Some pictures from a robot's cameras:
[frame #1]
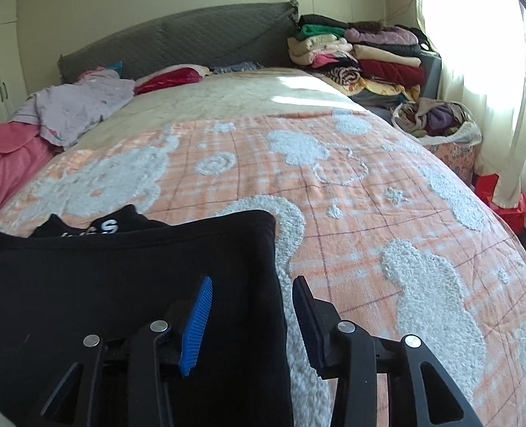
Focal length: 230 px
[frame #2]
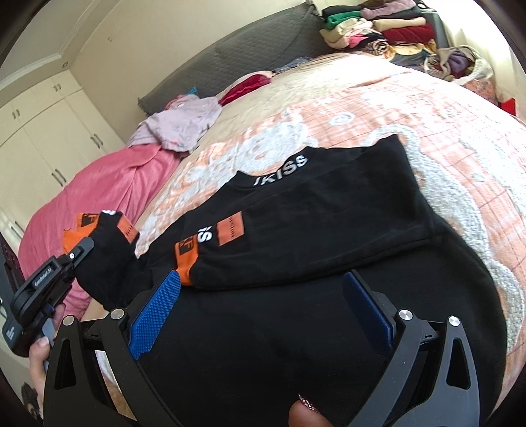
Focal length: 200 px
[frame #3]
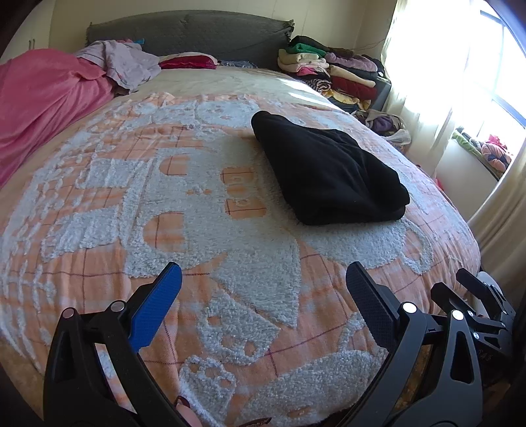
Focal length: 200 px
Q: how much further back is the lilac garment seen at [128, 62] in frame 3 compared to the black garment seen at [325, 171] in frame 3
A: By about 381 millimeters.
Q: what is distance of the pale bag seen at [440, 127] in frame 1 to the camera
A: The camera is 915 millimeters from the pale bag seen at [440, 127] in frame 1.
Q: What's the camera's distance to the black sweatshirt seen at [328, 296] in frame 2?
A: Approximately 157 millimeters.
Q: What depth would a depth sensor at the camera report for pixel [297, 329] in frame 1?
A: About 142 millimeters from the camera.
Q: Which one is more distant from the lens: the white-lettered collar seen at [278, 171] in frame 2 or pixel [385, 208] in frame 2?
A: The white-lettered collar seen at [278, 171] in frame 2 is more distant.
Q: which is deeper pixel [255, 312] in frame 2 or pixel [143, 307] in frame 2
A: Pixel [255, 312] in frame 2 is the farther one.
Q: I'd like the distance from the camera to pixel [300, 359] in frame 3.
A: Roughly 132 millimeters from the viewpoint.
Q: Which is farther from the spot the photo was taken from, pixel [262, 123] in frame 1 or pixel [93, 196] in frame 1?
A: Pixel [262, 123] in frame 1 lies farther out.
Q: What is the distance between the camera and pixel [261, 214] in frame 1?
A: About 188 millimeters from the camera.
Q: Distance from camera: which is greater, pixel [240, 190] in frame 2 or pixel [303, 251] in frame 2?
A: My answer is pixel [240, 190] in frame 2.
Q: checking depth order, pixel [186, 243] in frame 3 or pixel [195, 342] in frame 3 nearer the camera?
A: pixel [195, 342] in frame 3
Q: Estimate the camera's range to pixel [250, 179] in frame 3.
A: Maybe 276 millimeters.
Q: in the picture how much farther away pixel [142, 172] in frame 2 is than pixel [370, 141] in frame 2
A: 383 millimeters.
